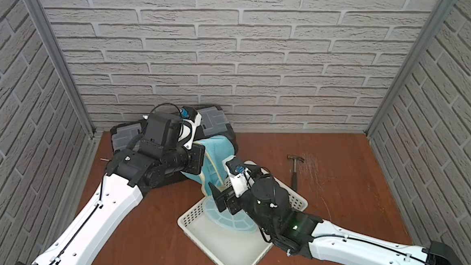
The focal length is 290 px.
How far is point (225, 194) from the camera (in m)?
0.681
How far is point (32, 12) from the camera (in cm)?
86.1
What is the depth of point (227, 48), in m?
0.987
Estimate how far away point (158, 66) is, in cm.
104.4
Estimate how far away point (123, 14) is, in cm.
90.0
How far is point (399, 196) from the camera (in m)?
1.084
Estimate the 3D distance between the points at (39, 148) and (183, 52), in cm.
55.3
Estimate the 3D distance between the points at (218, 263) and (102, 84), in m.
0.773
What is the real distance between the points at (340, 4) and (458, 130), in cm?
49.0
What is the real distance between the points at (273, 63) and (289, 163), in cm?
37.2
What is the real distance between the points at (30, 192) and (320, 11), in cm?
102.8
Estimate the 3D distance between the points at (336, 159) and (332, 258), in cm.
68.1
